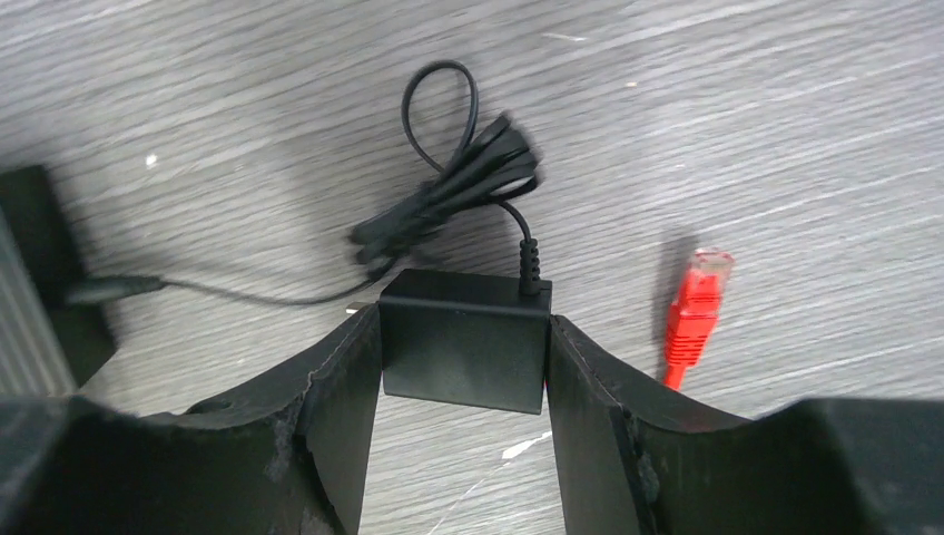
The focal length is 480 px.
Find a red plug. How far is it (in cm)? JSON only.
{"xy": [692, 309], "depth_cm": 16.2}
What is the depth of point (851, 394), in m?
0.189
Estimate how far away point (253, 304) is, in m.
0.165
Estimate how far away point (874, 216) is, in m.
0.164
